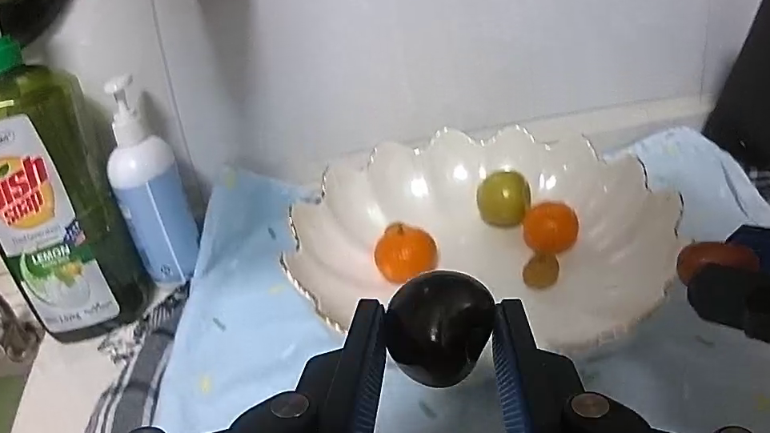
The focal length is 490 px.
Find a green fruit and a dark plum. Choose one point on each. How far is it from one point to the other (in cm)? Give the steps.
Green fruit: pixel (503, 197), depth ~ 41.2 cm
Dark plum: pixel (439, 327), depth ~ 11.2 cm
Difference in the image plane ~ 6.0 cm
Depth difference = 41.2 - 11.2 = 30.0 cm
Straight-line distance = sqrt(difference in the image plane**2 + depth difference**2) = sqrt(6.0**2 + 30.0**2) = 30.6 cm
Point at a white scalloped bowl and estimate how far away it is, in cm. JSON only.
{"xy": [636, 195], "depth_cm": 37.5}
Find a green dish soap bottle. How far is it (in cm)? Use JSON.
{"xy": [37, 204], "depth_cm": 26.9}
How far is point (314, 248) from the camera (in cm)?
35.3
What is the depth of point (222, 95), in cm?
39.8
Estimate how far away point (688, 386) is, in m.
0.27
